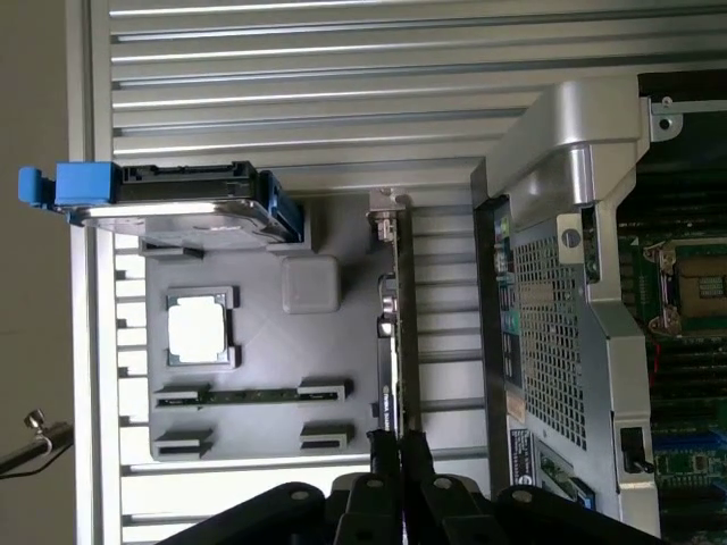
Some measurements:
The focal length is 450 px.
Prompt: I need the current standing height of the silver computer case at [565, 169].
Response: 17.2cm

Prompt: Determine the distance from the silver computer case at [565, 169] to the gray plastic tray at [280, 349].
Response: 24.5cm

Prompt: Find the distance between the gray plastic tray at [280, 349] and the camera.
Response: 35.9cm

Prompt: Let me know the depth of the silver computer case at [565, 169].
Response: 21.2cm

